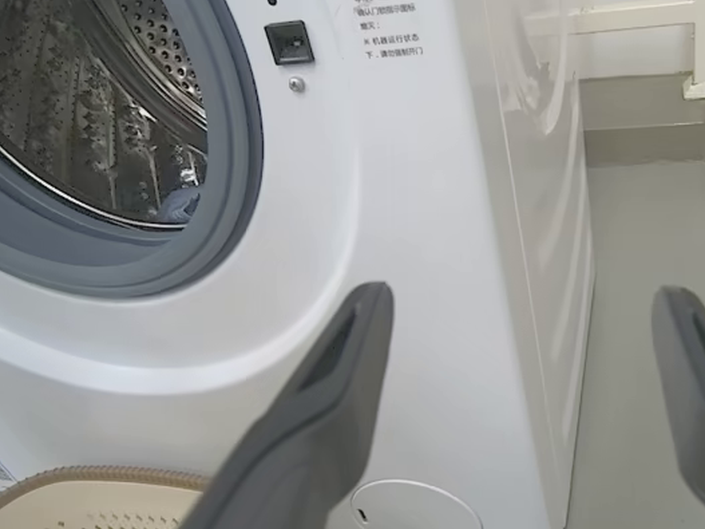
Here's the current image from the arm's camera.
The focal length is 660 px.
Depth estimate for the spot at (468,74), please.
Roughly 0.299m from the viewpoint.

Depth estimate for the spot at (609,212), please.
Roughly 0.919m from the viewpoint.

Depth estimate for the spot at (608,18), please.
Roughly 0.933m from the viewpoint.

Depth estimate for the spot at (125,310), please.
Roughly 0.518m from the viewpoint.

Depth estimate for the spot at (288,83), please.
Roughly 0.355m from the viewpoint.

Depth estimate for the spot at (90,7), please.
Roughly 0.671m from the viewpoint.

